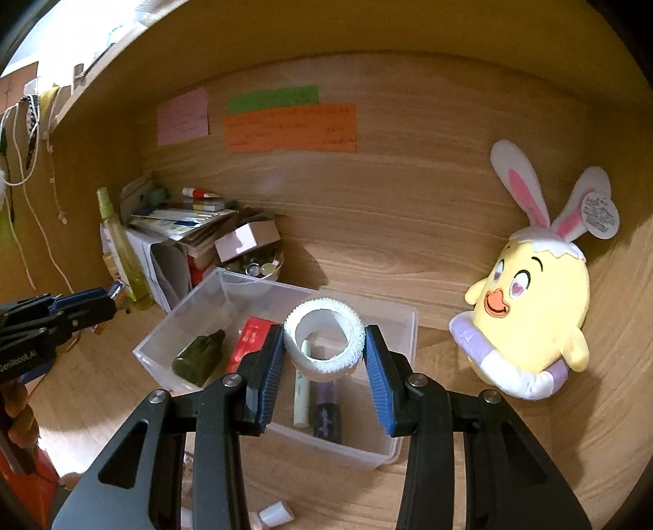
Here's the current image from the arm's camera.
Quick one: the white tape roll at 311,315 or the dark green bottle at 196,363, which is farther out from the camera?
dark green bottle
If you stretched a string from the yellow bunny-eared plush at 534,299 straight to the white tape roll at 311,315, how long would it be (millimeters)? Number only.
199
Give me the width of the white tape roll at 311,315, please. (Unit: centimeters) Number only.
3.6
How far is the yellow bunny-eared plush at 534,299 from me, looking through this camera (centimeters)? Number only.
16.5
